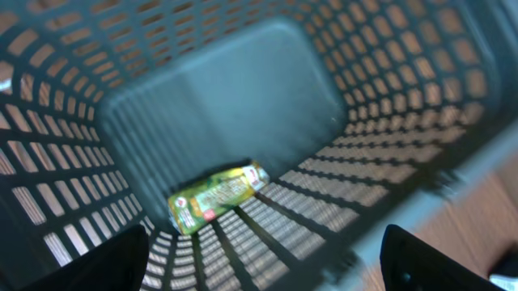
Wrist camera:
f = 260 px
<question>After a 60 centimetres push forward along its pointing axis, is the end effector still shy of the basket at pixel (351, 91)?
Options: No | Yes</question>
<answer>No</answer>
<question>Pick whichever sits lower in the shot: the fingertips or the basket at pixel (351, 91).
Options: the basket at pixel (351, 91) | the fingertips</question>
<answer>the fingertips</answer>
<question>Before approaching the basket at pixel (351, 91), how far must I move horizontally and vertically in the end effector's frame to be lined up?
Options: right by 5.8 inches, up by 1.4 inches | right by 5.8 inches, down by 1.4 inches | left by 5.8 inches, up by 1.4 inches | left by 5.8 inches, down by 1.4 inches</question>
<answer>right by 5.8 inches, down by 1.4 inches</answer>
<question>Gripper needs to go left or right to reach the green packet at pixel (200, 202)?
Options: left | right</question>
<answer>left</answer>
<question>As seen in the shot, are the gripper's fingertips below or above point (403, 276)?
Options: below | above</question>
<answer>above</answer>
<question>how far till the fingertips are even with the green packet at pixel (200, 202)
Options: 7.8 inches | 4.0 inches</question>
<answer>7.8 inches</answer>
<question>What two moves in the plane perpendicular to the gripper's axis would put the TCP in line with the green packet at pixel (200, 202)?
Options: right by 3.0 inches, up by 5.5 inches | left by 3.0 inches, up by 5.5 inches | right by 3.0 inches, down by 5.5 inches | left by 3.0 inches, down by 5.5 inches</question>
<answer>left by 3.0 inches, down by 5.5 inches</answer>
